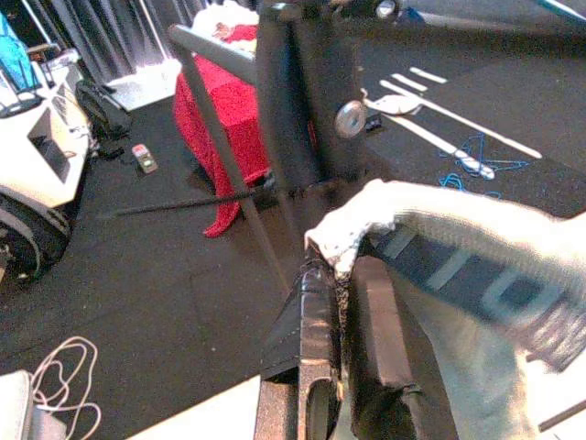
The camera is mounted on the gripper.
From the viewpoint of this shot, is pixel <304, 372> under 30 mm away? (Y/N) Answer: N
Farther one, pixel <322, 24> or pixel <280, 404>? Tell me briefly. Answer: Of the two, pixel <322, 24> and pixel <280, 404>, the farther is pixel <322, 24>.
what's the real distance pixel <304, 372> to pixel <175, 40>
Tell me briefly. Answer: The estimated distance from pixel <175, 40> to pixel <304, 372> is 369 mm.
